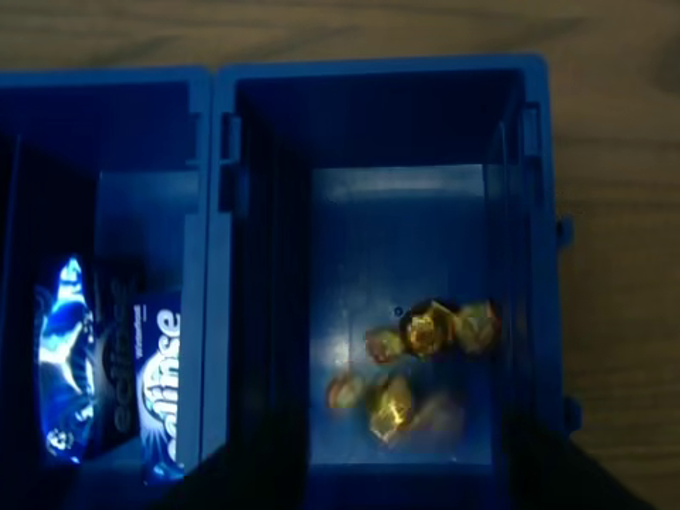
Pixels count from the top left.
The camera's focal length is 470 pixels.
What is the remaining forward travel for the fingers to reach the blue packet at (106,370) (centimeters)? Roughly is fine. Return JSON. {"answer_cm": 6}
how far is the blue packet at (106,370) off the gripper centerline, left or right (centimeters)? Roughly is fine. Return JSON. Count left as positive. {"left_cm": 12}
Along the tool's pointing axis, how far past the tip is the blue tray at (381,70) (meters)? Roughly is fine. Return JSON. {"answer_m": 0.07}
